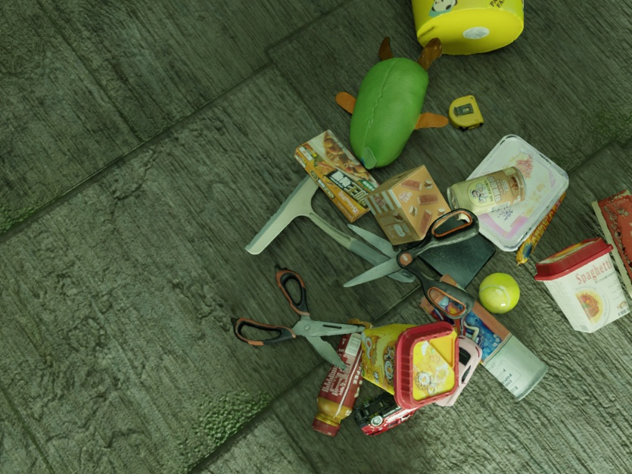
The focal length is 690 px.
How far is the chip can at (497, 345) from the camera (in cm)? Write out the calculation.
Edges: (462, 319), (535, 386)
Physical size across the line of sight ≈ 15.5 cm
Size in the image = √((535 - 462)² + (386 - 319)²) = 99 px
Depth = focal length · physical size / size in the image = 690 · 15.5 / 99 = 108.0 cm
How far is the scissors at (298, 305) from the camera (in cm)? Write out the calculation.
Edges: (276, 268), (361, 336)
Physical size across the line of sight ≈ 16.9 cm
Size in the image = √((361 - 276)² + (336 - 268)²) = 109 px
Depth = focal length · physical size / size in the image = 690 · 16.9 / 109 = 107.0 cm
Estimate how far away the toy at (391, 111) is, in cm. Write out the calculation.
Edges: (386, 37), (386, 165)
Physical size across the line of sight ≈ 21.9 cm
Size in the image = 165 - 37 = 128 px
Depth = focal length · physical size / size in the image = 690 · 21.9 / 128 = 118.1 cm
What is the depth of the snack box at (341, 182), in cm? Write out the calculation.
Edges: (308, 140), (369, 211)
Physical size across the line of sight ≈ 15.5 cm
Size in the image = √((369 - 308)² + (211 - 140)²) = 94 px
Depth = focal length · physical size / size in the image = 690 · 15.5 / 94 = 113.8 cm
